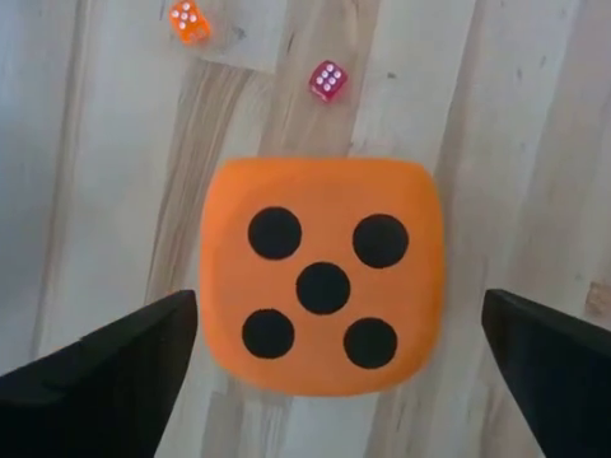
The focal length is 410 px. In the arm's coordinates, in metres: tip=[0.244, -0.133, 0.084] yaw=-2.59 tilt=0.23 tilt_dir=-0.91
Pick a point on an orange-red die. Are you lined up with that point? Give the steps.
Orange-red die: pixel (323, 269)
Going straight down, the gripper lands at: (339, 286)
Offset right in the picture ≈ -0.005 m
Offset up in the picture ≈ 0.005 m
Picture right, in the arm's axes = (cos(yaw), sin(yaw)) = (cos(-2.59), sin(-2.59)) = (-0.852, -0.524)
Picture up, in the arm's axes = (-sin(yaw), cos(yaw)) = (0.524, -0.852)
Move = offset right × picture right + offset up × picture up = -0.005 × (-0.852, -0.524) + 0.005 × (0.524, -0.852) = (0.007, -0.002) m
New position = tip + move = (0.244, -0.133) + (0.007, -0.002) = (0.251, -0.135) m
Length of the move = √(0.007² + (-0.002)²) = 0.007 m
Lined up (within 0.02 m)? 0.007 < 0.02, so yes
